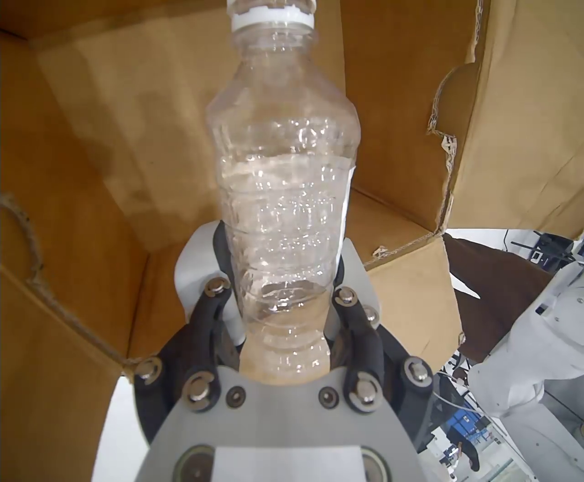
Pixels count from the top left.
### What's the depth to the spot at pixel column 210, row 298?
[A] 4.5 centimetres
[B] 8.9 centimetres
[B] 8.9 centimetres

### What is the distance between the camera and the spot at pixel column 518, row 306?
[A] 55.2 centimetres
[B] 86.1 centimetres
[A] 55.2 centimetres

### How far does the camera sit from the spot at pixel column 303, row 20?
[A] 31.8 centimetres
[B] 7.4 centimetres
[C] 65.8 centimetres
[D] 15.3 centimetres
[B] 7.4 centimetres

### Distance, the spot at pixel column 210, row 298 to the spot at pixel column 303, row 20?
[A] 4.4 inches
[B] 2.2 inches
[A] 4.4 inches

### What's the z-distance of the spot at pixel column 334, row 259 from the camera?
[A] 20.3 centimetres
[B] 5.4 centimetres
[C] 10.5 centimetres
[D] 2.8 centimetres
[C] 10.5 centimetres

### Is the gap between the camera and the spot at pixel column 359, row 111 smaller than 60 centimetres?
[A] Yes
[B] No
[A] Yes

